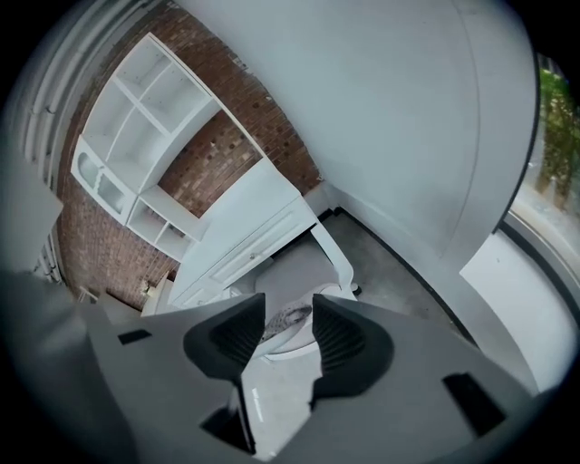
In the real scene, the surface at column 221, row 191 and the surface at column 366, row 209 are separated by 41 inches, point to point.
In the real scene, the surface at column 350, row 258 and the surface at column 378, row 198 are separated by 21 inches, point to point.
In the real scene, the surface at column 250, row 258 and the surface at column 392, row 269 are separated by 33 inches, point to point.
